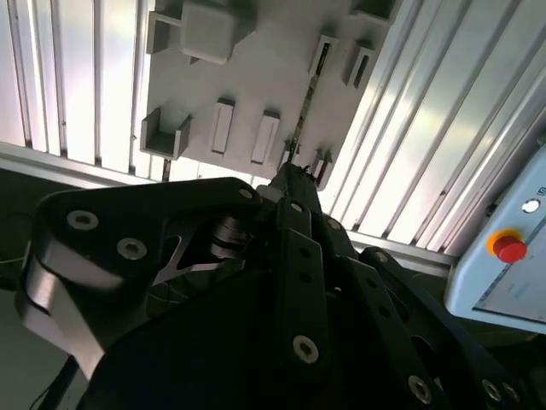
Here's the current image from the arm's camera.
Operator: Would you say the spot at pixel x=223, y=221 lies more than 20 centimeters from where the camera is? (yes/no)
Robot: No
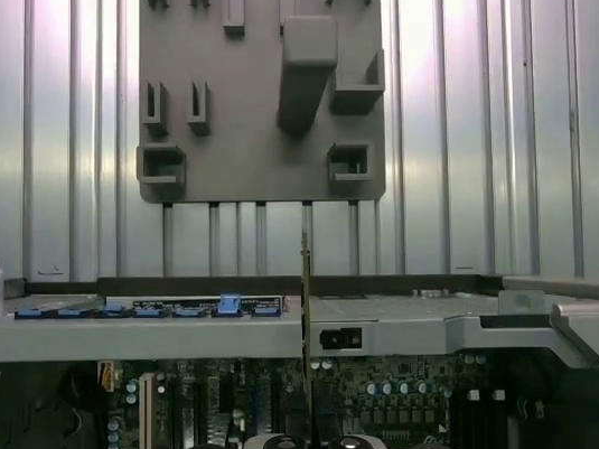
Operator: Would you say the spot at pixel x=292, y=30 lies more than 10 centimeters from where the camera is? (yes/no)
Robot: Yes
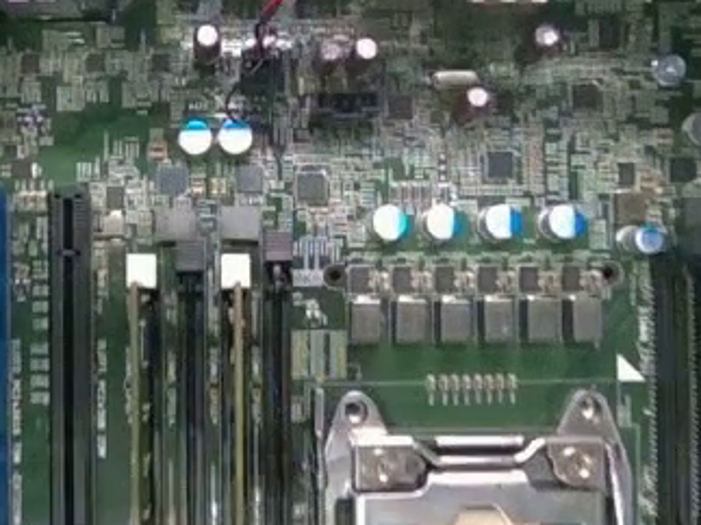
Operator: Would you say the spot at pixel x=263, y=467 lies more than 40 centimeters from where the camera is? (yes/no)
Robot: No
